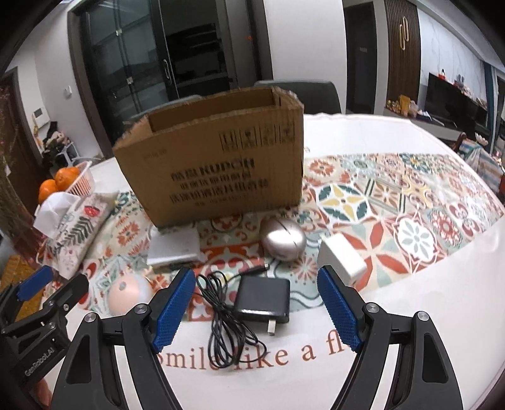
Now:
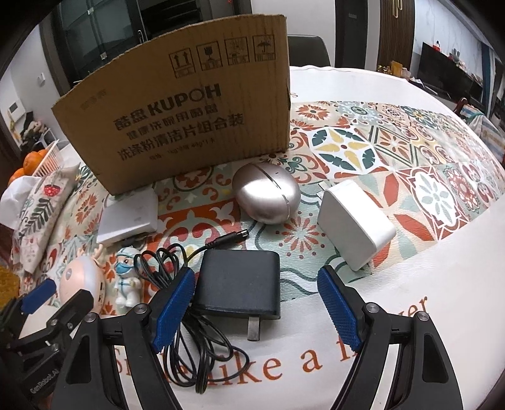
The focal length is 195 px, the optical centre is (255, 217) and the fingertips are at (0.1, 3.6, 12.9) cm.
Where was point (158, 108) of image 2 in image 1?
[207, 170]
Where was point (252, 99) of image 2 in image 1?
[276, 169]
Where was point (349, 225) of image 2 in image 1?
[336, 264]
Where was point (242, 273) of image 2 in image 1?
[266, 291]
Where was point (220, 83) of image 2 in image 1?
[254, 157]
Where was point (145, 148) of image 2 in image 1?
[193, 197]
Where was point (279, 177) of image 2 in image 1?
[292, 229]
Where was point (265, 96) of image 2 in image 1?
[285, 168]
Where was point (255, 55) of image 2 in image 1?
[280, 139]
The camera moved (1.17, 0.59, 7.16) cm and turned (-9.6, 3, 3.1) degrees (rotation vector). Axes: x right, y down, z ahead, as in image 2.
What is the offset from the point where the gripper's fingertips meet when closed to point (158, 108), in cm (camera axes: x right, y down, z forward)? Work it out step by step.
Same point in image 1: (207, 170)
Lens distortion: too large to triangulate
Estimated depth ≈ 13.2 cm
Right of the camera ≈ -8.2 cm
Down from the camera ≈ -9.3 cm
Offset = (right, down, depth) − fingertips = (-8.2, -9.3, 13.2) − (0.1, 3.6, 12.9) = (-8.3, -12.9, 0.3) cm
Would the fingertips close on that exact spot? no
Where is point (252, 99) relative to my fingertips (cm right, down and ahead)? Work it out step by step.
Same point in image 1: (276, 169)
Lens distortion: too large to triangulate
Estimated depth ≈ 14.5 cm
Right of the camera ≈ -0.3 cm
Down from the camera ≈ -10.1 cm
Offset = (right, down, depth) − fingertips = (-0.3, -10.1, 14.5) − (0.1, 3.6, 12.9) = (-0.4, -13.7, 1.6) cm
Would the fingertips close on that exact spot? no
